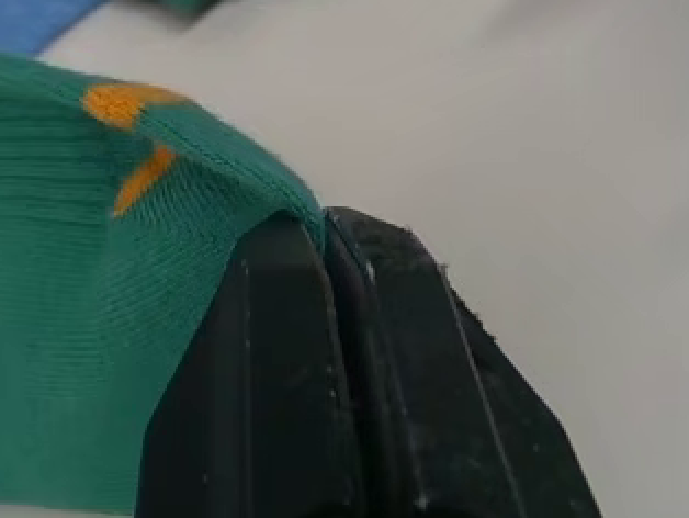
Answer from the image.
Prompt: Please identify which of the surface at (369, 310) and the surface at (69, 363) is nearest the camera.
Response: The surface at (369, 310) is nearer.

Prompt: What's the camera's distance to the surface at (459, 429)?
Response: It's 65mm away.

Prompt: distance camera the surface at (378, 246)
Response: The camera is 83mm from the surface at (378, 246).

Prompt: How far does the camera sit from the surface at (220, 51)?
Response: About 243mm from the camera.

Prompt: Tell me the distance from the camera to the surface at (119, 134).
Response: Roughly 116mm from the viewpoint.

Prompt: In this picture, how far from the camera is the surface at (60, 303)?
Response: Around 132mm.

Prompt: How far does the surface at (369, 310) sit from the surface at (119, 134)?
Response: The distance is about 57mm.

